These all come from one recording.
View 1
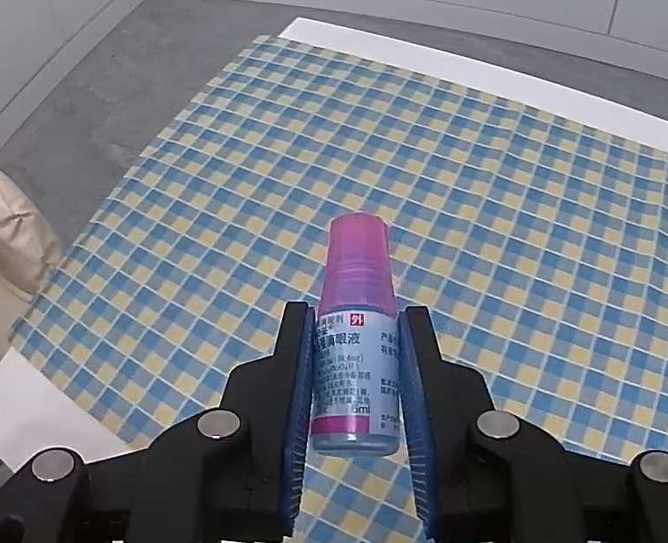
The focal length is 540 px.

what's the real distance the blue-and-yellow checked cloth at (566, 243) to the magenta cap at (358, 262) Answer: 31.1 cm
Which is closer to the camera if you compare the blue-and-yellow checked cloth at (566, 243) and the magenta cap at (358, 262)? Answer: the magenta cap
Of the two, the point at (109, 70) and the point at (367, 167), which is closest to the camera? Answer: the point at (367, 167)
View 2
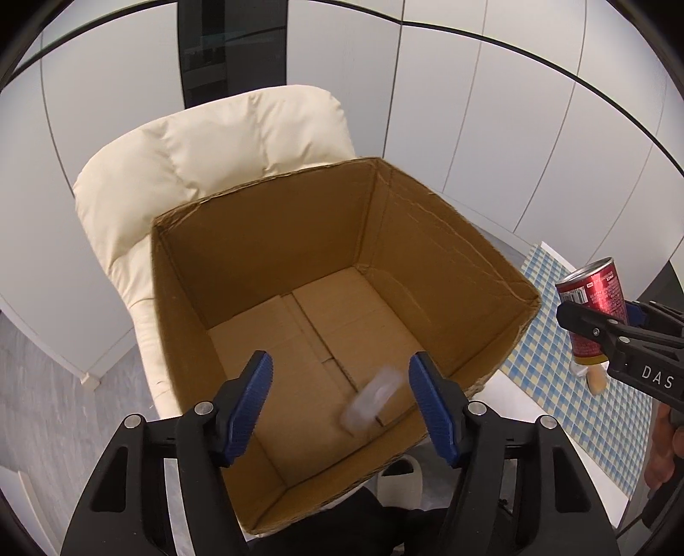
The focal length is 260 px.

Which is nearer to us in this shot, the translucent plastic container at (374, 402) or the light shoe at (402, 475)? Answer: the translucent plastic container
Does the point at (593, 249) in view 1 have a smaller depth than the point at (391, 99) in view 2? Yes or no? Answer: yes
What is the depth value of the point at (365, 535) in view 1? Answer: 29.9 cm
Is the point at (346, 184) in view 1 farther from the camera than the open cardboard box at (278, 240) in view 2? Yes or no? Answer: yes
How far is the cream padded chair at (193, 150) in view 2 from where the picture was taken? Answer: 32.2 cm
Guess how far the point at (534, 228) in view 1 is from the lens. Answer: 39.5 cm
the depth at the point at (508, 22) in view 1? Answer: 112.9 cm
